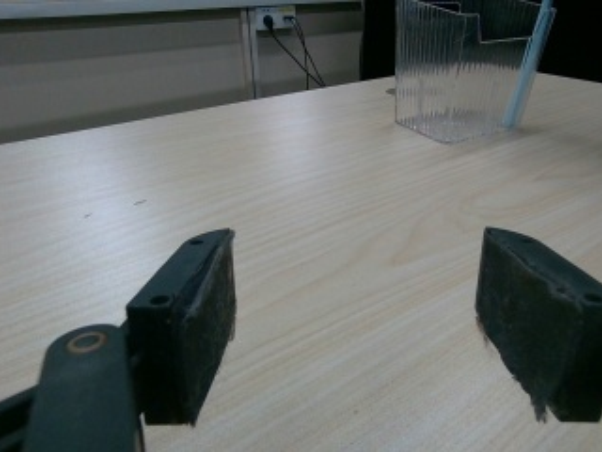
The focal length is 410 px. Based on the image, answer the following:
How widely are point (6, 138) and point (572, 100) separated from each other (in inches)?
60.17

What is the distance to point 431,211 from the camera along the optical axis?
0.258 m

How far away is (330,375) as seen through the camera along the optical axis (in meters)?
0.155

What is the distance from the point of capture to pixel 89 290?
204 millimetres

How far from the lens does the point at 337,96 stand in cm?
50.7

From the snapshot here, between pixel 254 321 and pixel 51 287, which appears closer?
pixel 254 321

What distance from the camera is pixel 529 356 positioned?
0.077 meters

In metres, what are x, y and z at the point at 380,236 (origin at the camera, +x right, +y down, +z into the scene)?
(0.047, 0.006, 0.236)

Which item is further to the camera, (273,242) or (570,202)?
(570,202)

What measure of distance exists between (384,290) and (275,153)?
192mm

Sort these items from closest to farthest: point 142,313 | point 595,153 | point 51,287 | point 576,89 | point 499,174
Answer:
1. point 142,313
2. point 51,287
3. point 499,174
4. point 595,153
5. point 576,89

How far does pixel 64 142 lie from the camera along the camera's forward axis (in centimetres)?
39.5

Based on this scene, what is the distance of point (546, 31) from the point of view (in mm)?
338

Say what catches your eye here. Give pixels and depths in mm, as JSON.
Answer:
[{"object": "toothbrush handle", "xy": [531, 64], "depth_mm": 346}, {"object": "box", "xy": [454, 78], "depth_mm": 322}]

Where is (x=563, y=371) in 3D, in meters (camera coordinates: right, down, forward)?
(0.045, 0.025, 0.067)

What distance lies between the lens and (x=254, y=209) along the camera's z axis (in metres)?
0.268

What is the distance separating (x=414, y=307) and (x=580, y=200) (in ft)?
0.548

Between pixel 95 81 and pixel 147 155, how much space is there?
1218 mm
